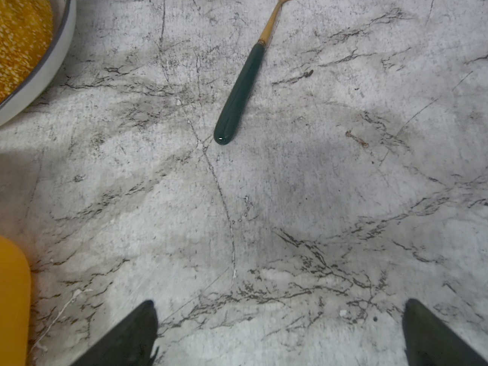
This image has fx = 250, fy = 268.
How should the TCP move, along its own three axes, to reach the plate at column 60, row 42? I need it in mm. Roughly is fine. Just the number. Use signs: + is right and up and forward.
(-168, 84, 148)

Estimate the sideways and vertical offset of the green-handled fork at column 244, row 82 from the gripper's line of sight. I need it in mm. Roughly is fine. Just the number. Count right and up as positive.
(-30, 58)

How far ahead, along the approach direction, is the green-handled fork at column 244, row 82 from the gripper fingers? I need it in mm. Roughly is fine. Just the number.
146

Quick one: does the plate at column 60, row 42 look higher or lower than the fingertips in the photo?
higher

